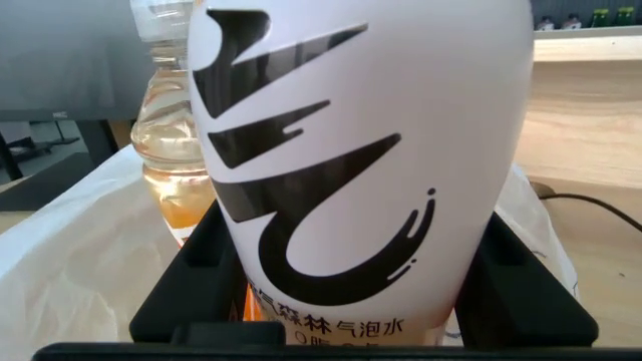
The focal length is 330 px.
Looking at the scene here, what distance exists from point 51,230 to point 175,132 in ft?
0.24

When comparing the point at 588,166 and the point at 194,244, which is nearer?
the point at 194,244

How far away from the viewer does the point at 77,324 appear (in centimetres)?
16.3

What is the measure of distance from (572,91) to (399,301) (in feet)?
1.39

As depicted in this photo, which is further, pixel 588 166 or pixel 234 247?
pixel 588 166

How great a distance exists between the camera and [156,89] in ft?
0.42

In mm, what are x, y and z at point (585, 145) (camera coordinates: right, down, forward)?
(319, -44, 390)

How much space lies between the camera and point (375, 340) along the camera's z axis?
0.08 meters

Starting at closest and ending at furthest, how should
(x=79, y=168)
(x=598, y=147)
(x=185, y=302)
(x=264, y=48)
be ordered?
(x=264, y=48)
(x=185, y=302)
(x=598, y=147)
(x=79, y=168)

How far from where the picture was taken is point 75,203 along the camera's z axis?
150 millimetres

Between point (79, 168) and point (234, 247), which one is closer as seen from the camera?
point (234, 247)

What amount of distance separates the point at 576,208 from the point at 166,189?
0.41m

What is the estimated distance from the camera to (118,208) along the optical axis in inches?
6.42

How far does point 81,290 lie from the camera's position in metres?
0.16

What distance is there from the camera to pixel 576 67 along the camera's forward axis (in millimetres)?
359

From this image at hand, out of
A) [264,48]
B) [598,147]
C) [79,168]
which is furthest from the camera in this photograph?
[79,168]

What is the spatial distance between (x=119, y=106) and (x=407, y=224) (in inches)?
18.76

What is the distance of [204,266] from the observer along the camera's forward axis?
0.275ft

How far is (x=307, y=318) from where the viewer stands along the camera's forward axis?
7.7 centimetres

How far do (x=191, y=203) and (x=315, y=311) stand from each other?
0.274 ft

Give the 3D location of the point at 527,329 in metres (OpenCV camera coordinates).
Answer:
(0.041, 0.029, 0.064)

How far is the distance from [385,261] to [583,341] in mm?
41

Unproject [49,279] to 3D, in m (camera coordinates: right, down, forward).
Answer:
(-0.119, 0.043, 0.144)
